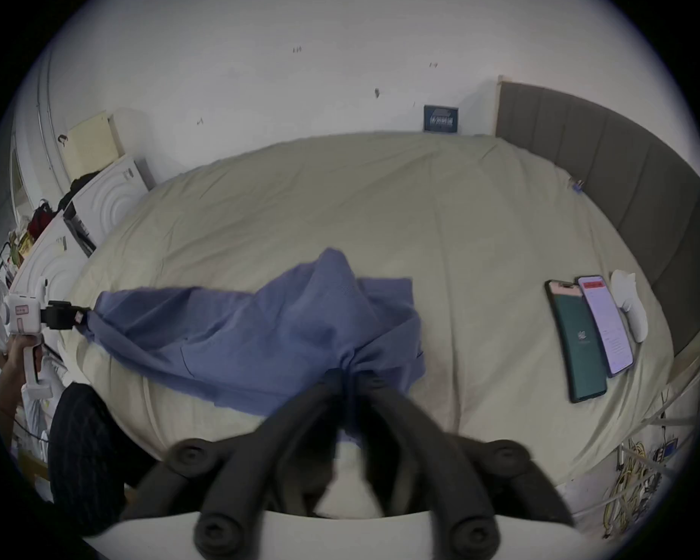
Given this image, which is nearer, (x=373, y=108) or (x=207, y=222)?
(x=207, y=222)

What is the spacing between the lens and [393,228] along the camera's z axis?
0.30m

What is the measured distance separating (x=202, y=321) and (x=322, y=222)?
22.9 centimetres

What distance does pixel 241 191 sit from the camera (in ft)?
1.57

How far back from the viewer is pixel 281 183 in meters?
0.47

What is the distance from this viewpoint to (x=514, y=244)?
0.853ft

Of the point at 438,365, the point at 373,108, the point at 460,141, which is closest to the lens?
the point at 438,365

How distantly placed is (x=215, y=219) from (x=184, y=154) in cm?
114.0

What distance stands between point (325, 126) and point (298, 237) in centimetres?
89.3

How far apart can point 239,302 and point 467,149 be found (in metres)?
0.73

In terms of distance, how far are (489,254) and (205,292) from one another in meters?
0.40

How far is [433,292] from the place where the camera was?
230 mm

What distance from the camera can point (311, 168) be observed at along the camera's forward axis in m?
0.51

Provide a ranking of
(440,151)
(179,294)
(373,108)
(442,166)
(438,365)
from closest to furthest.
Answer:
(438,365) < (179,294) < (442,166) < (440,151) < (373,108)

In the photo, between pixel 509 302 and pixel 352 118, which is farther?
pixel 352 118

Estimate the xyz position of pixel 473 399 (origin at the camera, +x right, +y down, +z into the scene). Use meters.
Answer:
(0.110, 0.107, 0.152)

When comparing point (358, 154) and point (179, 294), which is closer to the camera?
point (179, 294)

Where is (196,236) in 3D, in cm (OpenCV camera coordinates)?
(-32.2, -9.2, 37.0)

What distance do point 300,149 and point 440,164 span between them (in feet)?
1.70

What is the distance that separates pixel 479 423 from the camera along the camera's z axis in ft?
0.45

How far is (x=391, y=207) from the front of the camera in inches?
13.38

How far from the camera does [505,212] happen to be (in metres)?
0.31

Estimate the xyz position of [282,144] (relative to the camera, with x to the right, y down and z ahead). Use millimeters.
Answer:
(-316, -636, 846)
